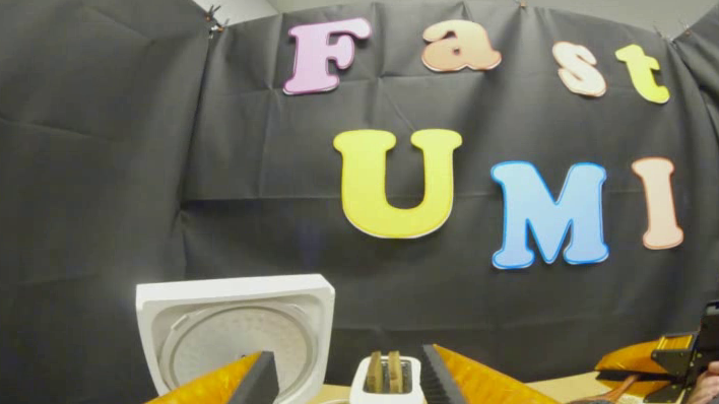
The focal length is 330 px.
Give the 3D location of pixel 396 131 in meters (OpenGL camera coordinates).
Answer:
(0.107, 0.229, -0.902)

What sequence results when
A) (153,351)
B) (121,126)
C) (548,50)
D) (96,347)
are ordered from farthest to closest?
(548,50) > (121,126) > (96,347) > (153,351)

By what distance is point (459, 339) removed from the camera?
77.9cm

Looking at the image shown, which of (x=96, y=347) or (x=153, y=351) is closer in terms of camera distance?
(x=153, y=351)

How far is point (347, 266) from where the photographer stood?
85.9 cm

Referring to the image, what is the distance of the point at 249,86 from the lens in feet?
3.258

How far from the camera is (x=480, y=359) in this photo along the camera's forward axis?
2.485ft

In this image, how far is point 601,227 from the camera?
736 millimetres

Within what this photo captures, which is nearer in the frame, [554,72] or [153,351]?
[153,351]

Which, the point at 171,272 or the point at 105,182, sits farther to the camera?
the point at 171,272

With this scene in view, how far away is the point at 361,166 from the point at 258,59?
59.7cm

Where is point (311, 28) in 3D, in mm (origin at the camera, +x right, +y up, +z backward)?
(-163, 704, -999)

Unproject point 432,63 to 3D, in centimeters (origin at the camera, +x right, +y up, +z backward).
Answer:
(23.2, 49.5, -91.9)

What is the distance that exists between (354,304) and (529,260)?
49.3 cm

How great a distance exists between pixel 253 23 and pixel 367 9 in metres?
0.444

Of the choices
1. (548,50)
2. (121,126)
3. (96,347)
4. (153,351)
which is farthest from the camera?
(548,50)

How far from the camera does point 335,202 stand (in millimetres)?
892

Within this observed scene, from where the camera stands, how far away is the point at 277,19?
3.394 feet

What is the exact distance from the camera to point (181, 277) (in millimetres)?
901

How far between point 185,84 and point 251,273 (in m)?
0.774

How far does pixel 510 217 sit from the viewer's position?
0.795 metres

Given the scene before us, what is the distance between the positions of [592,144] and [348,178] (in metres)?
0.735

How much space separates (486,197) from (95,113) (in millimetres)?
1070
